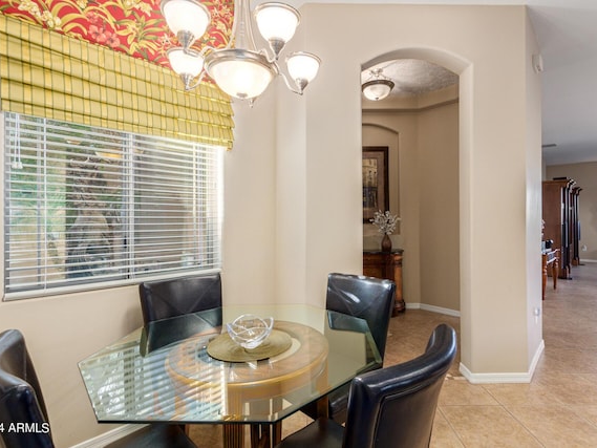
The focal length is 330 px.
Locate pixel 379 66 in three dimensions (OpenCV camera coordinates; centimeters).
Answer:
(85, -165, 341)

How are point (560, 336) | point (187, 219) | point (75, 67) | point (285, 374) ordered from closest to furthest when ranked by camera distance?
point (285, 374) < point (75, 67) < point (187, 219) < point (560, 336)

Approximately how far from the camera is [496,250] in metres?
2.44

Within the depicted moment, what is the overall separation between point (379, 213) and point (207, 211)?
2.51m

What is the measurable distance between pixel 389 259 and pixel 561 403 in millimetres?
2108

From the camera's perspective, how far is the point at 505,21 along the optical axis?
8.02 ft

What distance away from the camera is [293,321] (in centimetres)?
190

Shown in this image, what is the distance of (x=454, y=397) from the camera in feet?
7.50

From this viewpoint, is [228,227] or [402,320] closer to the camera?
[228,227]

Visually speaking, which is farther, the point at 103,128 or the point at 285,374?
the point at 103,128

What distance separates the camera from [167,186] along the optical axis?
2.26m

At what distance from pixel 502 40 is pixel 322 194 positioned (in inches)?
71.5

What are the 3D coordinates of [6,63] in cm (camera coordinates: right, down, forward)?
(-134, -74, 156)

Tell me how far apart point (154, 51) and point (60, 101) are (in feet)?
2.08

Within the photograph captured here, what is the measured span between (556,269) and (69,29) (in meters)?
7.13

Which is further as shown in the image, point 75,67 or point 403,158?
point 403,158

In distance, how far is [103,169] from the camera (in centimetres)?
198

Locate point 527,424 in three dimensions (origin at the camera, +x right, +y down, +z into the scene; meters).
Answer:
(1.40, 1.22, 1.95)

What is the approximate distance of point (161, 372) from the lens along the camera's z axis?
49.9 inches

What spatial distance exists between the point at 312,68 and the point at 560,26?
2.59m

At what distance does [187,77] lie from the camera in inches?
61.8

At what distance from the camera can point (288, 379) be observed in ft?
3.86

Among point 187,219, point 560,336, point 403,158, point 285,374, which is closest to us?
point 285,374
